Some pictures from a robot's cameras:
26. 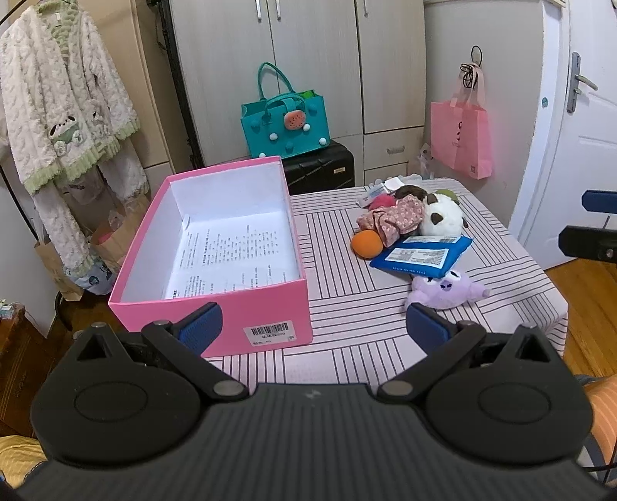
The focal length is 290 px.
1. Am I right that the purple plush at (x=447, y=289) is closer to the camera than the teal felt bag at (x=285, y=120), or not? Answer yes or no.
yes
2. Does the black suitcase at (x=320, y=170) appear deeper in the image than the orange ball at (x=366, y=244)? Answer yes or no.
yes
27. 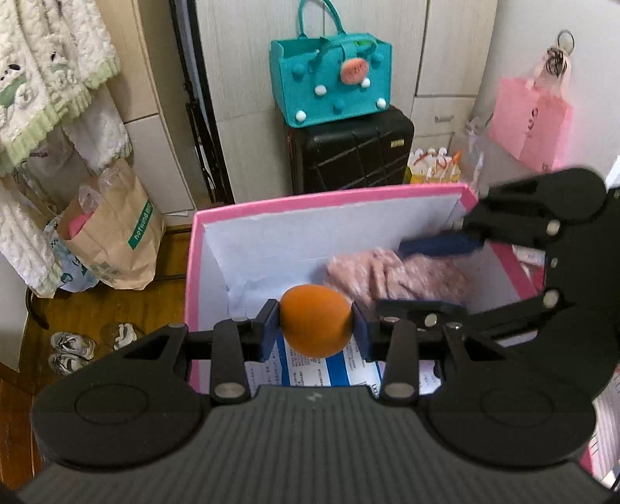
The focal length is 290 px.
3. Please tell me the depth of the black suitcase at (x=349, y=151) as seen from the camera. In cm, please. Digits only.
72.9
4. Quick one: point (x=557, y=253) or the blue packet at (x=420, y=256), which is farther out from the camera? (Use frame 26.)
point (x=557, y=253)
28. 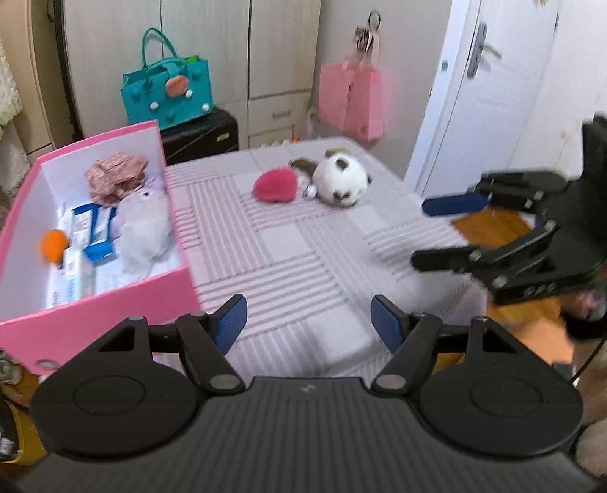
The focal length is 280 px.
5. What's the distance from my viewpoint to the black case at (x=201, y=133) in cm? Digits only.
86.0
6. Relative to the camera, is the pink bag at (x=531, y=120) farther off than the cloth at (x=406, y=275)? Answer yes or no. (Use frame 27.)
yes
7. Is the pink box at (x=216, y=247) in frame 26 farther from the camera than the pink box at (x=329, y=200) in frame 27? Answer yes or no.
yes
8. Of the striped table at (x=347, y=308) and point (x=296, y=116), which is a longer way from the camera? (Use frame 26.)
point (x=296, y=116)
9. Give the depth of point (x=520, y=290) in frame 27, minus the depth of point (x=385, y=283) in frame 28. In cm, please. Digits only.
-16.4
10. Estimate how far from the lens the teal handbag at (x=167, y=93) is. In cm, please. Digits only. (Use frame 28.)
71.9
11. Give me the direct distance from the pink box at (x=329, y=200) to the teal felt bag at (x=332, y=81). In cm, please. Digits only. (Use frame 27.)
55.2
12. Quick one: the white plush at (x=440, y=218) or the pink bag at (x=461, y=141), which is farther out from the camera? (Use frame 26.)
pink bag
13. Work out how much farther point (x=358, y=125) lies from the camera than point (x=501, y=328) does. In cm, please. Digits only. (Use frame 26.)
90.7
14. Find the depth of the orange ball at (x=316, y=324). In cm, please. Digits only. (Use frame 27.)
14.1
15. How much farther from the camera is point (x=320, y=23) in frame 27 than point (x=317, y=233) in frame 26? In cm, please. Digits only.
16.1
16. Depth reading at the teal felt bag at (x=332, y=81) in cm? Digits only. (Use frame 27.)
61.8
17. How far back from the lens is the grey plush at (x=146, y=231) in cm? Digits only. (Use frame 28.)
26.2
